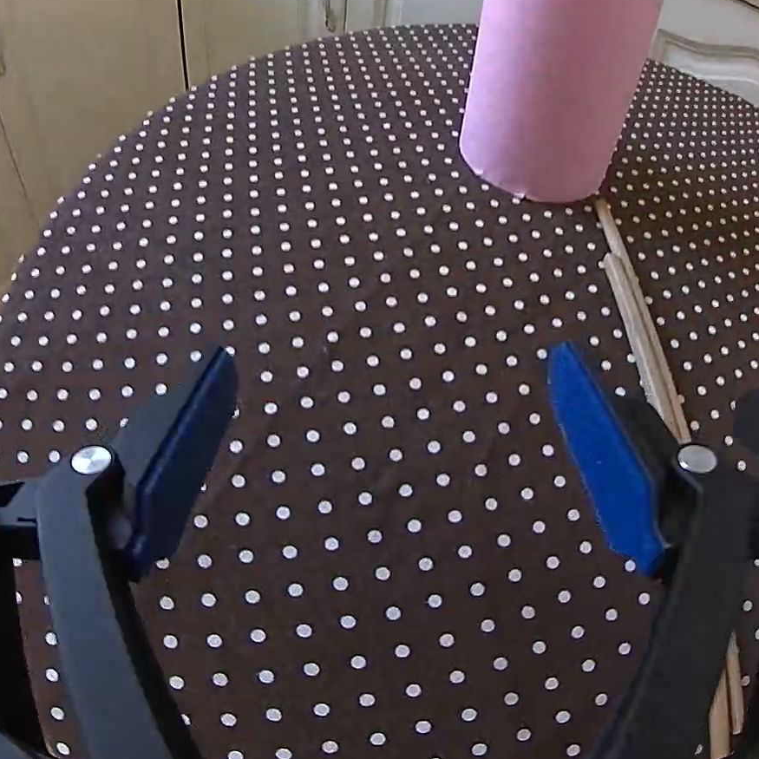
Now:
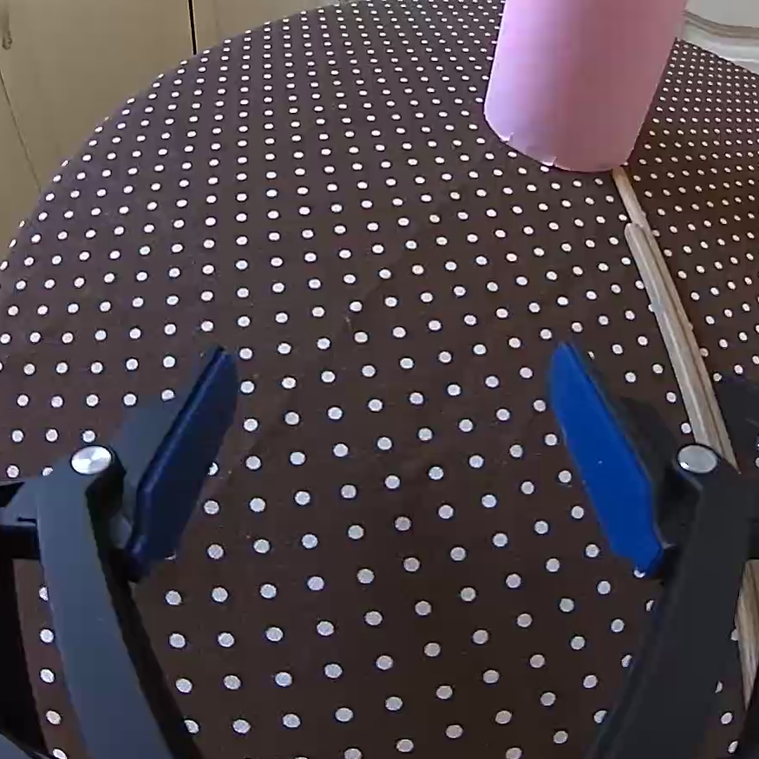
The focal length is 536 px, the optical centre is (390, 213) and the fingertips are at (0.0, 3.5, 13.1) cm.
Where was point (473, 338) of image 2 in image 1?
[442, 365]
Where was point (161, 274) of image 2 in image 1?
[153, 307]
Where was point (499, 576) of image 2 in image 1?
[462, 586]
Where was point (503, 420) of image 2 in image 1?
[469, 441]
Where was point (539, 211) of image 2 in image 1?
[509, 242]
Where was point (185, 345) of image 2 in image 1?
[176, 372]
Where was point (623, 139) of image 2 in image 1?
[593, 171]
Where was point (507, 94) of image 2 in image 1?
[479, 130]
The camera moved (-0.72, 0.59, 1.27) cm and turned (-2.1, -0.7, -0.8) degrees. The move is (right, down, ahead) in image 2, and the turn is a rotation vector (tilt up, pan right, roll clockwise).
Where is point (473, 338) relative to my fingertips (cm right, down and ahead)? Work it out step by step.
Match in image 1: (442, 365)
Lens distortion: small
Without the rotation = (442, 365) rotated by (2.1, 0.7, 0.8) degrees = (446, 345)
Disparity in x = 446 - 473 = -27 px
Pixels from centre = 446 - 390 = 56 px
Depth = (focal length * move right - pixels from centre * move ahead) / disparity = (536 * (-0.72) - 56 * 1.27) / (-27) = (-385.92 - 71.12) / (-27) = -457.04 / (-27) = 16.9 cm
Right of the camera ~ 2.7 cm
Down from the camera ~ 4.1 cm
Offset = (right, down, depth) - fingertips = (2.7, 4.1, 16.9) - (0.0, 3.5, 13.1) = (2.7, 0.6, 3.8) cm
Between the fingers? no
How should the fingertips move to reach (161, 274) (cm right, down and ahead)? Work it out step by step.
Match in image 1: (153, 307)
Lens distortion: too large to triangulate
Estimated depth ~ 17.3 cm
Right of the camera ~ -7.9 cm
Down from the camera ~ 2.1 cm
Offset = (right, down, depth) - fingertips = (-7.9, 2.1, 17.3) - (0.0, 3.5, 13.1) = (-7.9, -1.4, 4.2) cm
Between the fingers? no
